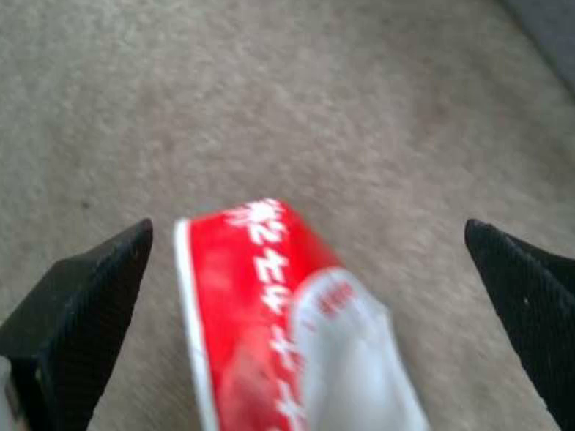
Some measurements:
camera-to-point at x=451, y=12 distance: 23.7 cm
Euclidean distance the floor at x=143, y=95 to the point at x=315, y=193: 11.3 cm
spatial distance the point at x=505, y=216 to the point at x=535, y=148: 4.0 cm
est. distance the point at x=347, y=219 to the point at x=98, y=288: 15.2 cm
